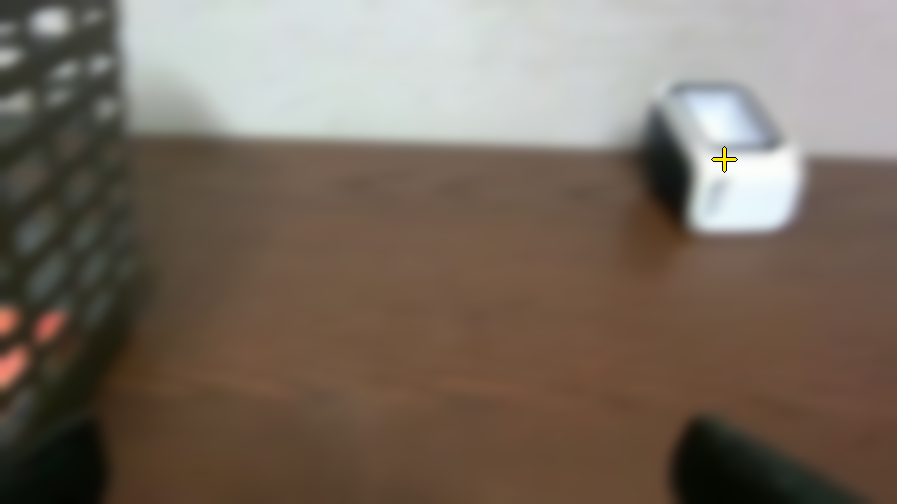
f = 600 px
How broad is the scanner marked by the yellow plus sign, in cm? 11.9 centimetres.
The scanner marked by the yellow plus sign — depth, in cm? 44.6 centimetres.
